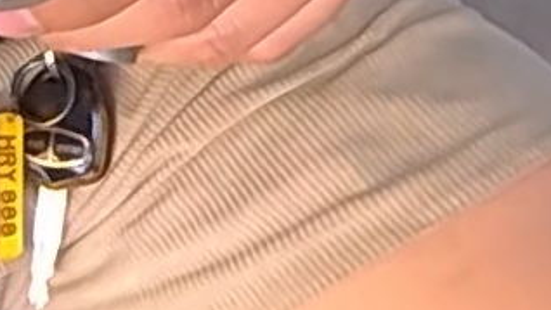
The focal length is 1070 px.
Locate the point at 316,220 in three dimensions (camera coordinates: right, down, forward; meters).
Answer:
(0.014, 0.022, 0.368)

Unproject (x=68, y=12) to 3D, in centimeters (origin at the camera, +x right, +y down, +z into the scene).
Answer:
(-3.8, -2.6, 19.2)

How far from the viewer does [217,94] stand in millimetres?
380

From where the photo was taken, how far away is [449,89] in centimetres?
37.7

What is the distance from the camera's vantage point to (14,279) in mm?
409

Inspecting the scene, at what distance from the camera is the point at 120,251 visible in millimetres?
390

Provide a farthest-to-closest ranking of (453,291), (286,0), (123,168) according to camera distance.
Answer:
1. (123,168)
2. (453,291)
3. (286,0)

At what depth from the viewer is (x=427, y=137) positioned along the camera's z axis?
0.368 meters

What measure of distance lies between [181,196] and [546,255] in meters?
0.124

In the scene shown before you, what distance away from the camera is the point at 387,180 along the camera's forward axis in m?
0.363

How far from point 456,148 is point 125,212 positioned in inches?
4.68

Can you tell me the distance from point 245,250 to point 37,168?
0.266ft

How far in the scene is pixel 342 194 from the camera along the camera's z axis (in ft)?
1.201

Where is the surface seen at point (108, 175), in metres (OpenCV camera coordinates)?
(-0.060, 0.008, 0.384)

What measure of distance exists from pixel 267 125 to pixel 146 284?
0.242 ft

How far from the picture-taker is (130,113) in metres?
0.383

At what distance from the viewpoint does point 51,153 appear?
0.378 metres

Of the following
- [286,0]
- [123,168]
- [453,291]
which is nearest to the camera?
[286,0]

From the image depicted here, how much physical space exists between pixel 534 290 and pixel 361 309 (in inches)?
2.16

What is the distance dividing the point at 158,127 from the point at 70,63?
3.9cm

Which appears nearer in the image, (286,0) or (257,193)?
(286,0)

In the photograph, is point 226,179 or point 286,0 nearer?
point 286,0
